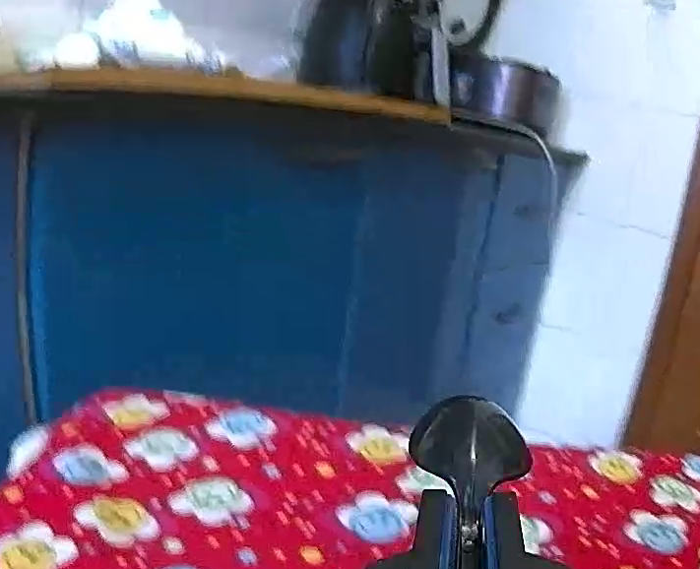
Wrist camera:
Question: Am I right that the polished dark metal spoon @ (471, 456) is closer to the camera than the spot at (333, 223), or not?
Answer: Yep

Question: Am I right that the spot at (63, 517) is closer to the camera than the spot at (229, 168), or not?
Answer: Yep

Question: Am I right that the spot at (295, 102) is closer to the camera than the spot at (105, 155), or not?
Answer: Nope

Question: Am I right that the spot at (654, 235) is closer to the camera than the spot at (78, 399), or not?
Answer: Nope

